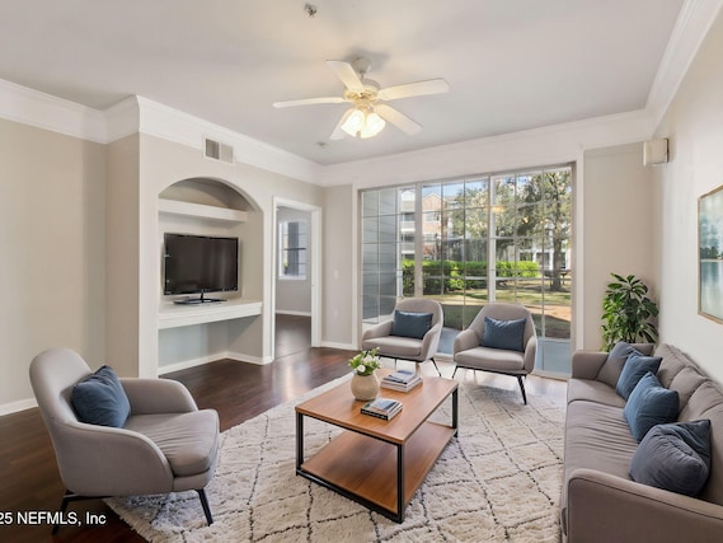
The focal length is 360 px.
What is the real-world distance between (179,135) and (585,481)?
14.6 ft

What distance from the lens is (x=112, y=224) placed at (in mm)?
3890

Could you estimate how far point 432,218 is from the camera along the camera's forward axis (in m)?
5.15

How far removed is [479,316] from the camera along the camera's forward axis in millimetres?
4169

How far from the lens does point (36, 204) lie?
3.50 m

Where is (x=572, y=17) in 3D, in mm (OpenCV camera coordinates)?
(1372, -1649, 2287)

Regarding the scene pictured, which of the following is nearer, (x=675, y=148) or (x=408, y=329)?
(x=675, y=148)

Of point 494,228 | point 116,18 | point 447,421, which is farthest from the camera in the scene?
point 494,228

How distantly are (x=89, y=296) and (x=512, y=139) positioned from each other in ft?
16.7

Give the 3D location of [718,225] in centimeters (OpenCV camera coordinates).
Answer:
(195, -25, 189)

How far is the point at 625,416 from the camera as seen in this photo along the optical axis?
211 cm

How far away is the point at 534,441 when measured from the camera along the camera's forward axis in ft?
8.74

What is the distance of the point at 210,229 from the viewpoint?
16.3 ft

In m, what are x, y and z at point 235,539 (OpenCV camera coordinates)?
(-0.61, 1.30, 1.76)

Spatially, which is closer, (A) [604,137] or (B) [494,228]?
(A) [604,137]

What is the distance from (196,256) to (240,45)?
275 cm

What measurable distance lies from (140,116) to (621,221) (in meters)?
5.10

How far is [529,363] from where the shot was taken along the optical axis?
3330 mm

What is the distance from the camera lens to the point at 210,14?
7.67 ft

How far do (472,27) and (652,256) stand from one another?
9.89 ft

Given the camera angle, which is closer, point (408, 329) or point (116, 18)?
point (116, 18)

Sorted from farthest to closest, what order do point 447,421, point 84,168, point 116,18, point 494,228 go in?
point 494,228, point 84,168, point 447,421, point 116,18

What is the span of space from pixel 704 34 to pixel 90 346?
5703 mm
